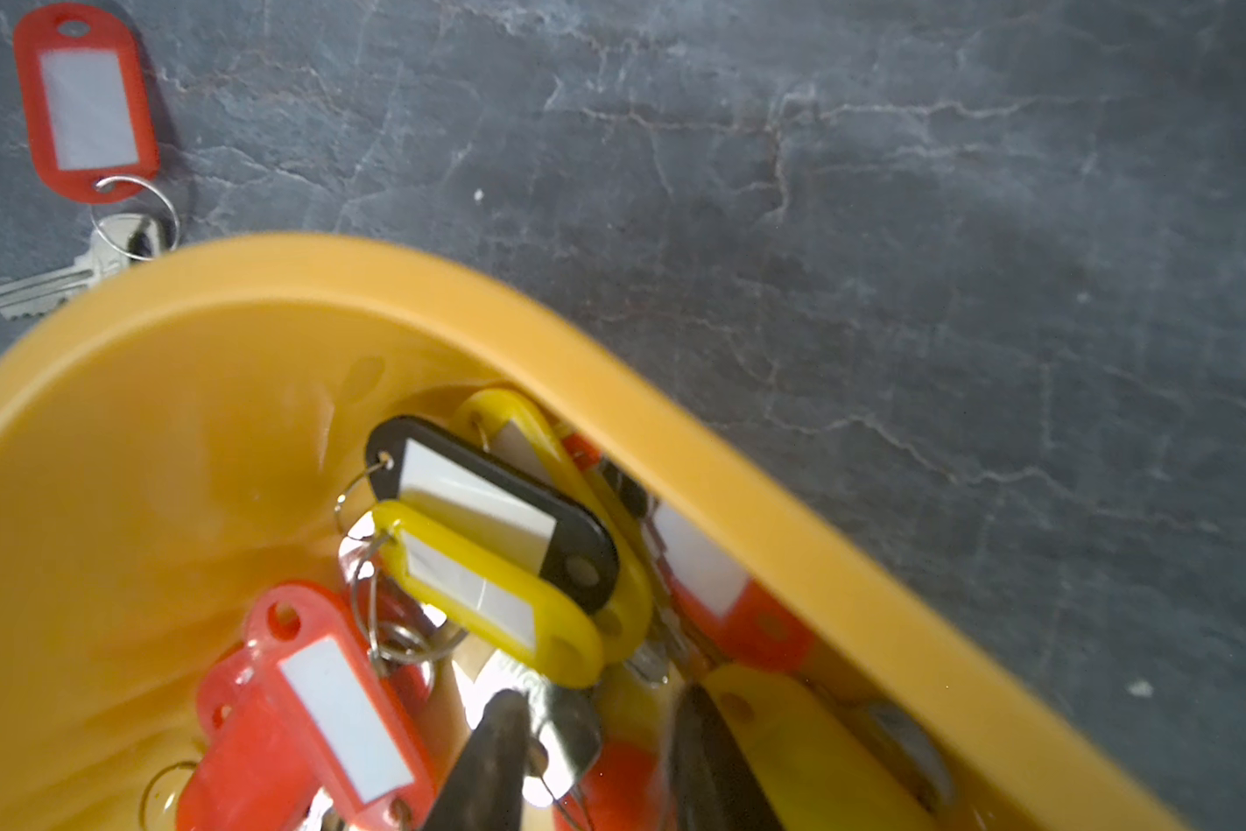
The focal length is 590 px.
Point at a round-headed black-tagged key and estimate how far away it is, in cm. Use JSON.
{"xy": [520, 517], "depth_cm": 9.4}
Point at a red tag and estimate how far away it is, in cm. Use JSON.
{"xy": [76, 47], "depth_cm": 13.3}
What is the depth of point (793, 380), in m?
0.105
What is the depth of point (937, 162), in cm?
10.1
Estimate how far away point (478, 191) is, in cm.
11.9
